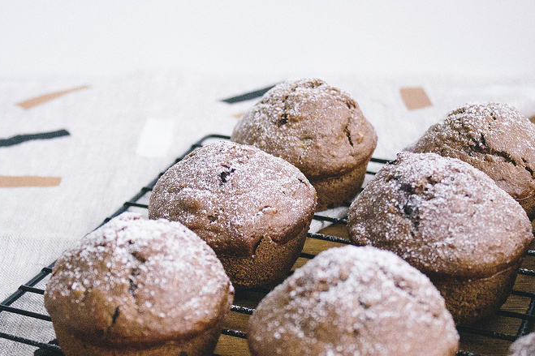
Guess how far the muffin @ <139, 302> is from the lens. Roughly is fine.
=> 35 centimeters
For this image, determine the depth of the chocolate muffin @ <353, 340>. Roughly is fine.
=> 32 centimeters
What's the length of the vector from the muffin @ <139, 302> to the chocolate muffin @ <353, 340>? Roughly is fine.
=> 8 centimeters
